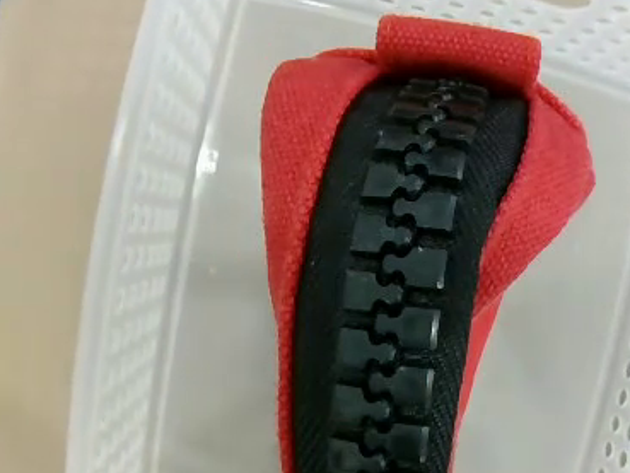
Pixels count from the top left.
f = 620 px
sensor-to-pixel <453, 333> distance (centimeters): 6.9
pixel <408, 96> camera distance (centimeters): 8.5
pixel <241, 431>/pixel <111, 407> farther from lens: pixel <241, 431>
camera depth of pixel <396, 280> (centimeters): 7.1
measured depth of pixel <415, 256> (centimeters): 7.0
